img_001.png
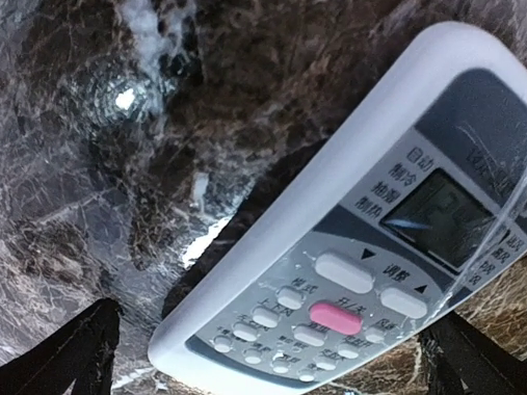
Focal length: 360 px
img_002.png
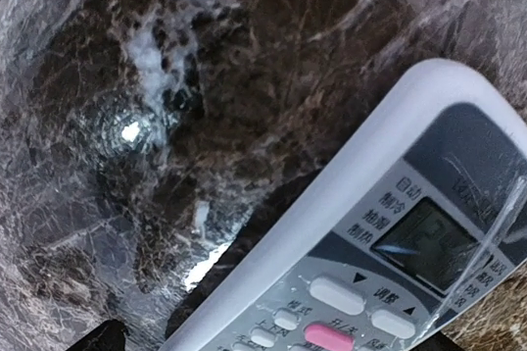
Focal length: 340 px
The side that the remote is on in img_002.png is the right.
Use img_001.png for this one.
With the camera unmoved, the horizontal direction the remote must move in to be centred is left.
